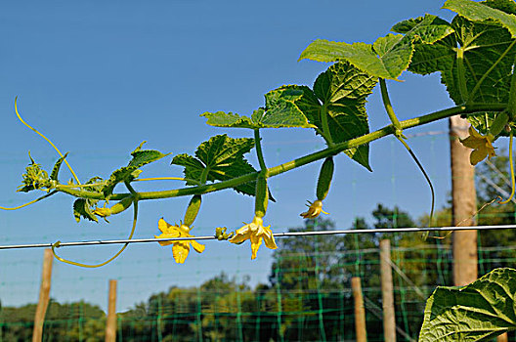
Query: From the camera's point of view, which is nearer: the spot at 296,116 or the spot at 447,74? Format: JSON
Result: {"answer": "spot at 296,116"}
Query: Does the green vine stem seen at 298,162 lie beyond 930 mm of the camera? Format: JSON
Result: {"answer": false}
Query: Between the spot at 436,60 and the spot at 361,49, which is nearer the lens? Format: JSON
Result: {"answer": "spot at 361,49"}
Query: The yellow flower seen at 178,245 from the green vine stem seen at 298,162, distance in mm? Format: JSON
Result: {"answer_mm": 111}
